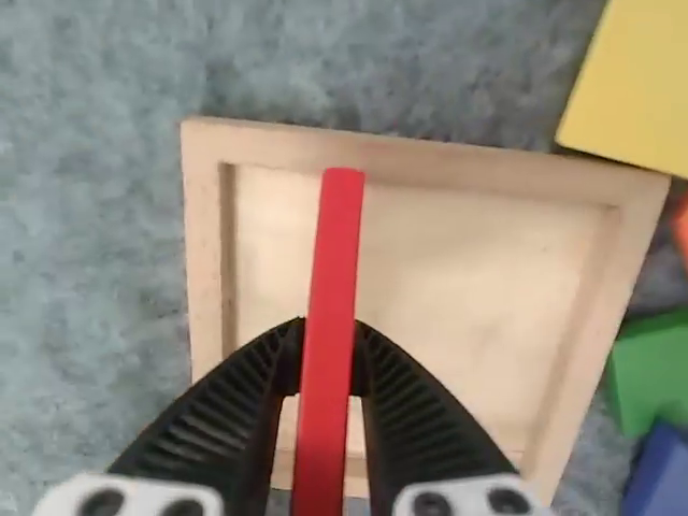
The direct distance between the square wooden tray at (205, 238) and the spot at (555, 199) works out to 94 mm.
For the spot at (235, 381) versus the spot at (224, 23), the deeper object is the spot at (224, 23).
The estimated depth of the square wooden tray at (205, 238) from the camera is 138 mm.
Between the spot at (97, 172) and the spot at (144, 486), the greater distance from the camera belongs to the spot at (97, 172).
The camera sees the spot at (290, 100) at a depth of 131 mm.
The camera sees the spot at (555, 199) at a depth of 127 mm.
